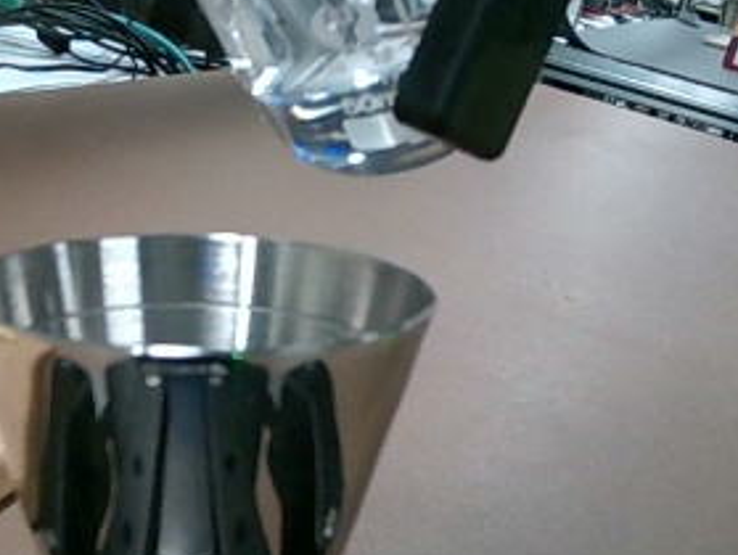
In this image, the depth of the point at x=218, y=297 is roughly 11.8 centimeters.
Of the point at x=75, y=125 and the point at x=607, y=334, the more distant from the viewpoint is the point at x=75, y=125.
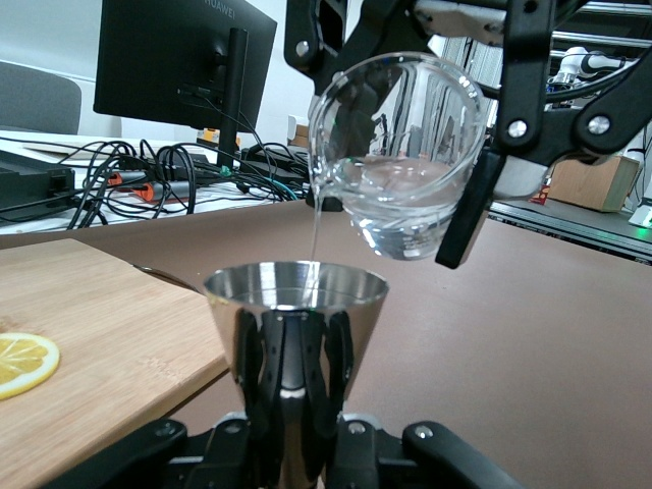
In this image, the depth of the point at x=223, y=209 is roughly 68.5 centimeters.
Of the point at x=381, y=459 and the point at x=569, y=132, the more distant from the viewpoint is the point at x=569, y=132.
